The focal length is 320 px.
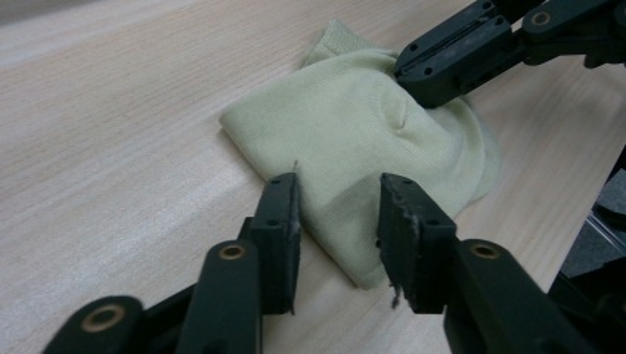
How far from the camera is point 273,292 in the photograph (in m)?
0.069

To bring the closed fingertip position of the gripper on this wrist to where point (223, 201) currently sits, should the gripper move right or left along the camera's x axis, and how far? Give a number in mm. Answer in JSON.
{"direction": "left", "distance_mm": 40}

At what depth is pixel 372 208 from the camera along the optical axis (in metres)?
0.097

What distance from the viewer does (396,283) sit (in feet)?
0.266

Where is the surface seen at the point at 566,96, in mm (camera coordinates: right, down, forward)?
(153, -49, 192)

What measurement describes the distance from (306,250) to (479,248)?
5.9 centimetres

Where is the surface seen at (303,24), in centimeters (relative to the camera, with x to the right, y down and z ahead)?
(-0.5, -7.4, 15.5)

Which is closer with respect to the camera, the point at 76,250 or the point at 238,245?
the point at 238,245

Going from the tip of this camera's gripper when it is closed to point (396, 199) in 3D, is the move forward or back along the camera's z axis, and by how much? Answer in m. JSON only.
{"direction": "back", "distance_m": 0.033}

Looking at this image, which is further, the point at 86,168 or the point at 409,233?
the point at 86,168

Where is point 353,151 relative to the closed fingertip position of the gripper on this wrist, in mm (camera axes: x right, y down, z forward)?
(3, -15, -15)

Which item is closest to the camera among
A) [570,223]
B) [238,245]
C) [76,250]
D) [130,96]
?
[238,245]

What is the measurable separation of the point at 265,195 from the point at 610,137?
21.7cm

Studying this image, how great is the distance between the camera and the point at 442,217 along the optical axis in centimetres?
7.0

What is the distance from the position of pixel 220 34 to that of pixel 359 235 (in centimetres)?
10.5

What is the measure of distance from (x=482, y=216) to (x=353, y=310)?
73 millimetres

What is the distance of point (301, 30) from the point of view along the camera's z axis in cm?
15.3

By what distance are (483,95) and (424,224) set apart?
0.445 ft

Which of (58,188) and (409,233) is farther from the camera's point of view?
(58,188)

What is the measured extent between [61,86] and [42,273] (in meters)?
0.063

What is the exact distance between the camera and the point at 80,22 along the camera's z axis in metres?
0.122

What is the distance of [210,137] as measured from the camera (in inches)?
4.64

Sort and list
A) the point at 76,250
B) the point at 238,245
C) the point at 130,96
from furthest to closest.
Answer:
the point at 130,96 > the point at 76,250 > the point at 238,245

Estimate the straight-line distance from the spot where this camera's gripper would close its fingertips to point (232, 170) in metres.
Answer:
0.040

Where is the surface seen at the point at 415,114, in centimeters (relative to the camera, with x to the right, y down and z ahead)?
(3.8, -2.3, 11.9)

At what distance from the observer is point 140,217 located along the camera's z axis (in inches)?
3.95

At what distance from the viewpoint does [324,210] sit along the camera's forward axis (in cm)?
9.4
